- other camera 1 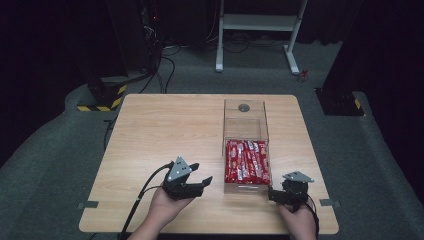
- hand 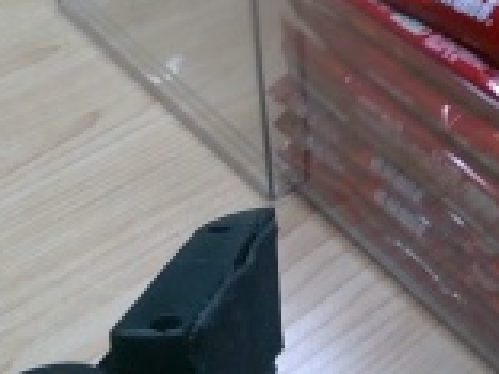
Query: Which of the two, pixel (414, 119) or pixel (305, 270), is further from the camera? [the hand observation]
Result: pixel (305, 270)
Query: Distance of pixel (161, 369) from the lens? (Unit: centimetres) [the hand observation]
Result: 7.3
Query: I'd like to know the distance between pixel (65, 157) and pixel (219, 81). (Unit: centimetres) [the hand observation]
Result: 8.1
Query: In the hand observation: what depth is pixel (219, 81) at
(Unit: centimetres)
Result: 26.5
